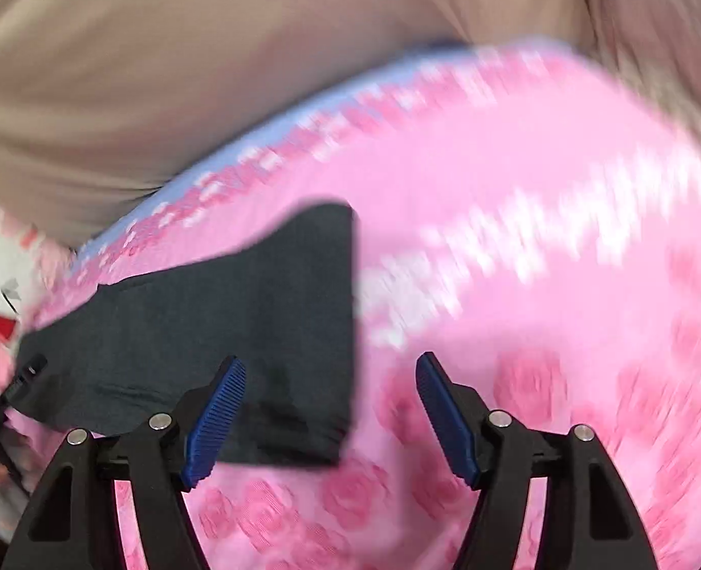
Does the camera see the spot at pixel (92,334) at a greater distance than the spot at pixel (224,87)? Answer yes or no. no
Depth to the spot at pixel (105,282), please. Seen from the camera, the spot at pixel (105,282) lies at a depth of 0.384 m.
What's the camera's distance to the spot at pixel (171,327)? The range from the camera to the spot at pixel (171,327) is 0.242 m.
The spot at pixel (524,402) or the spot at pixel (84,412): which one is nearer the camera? When the spot at pixel (524,402) and the spot at pixel (84,412) are compared by distance to the camera, the closer is the spot at pixel (524,402).
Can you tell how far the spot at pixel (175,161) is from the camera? The depth of the spot at pixel (175,161) is 0.464 m.
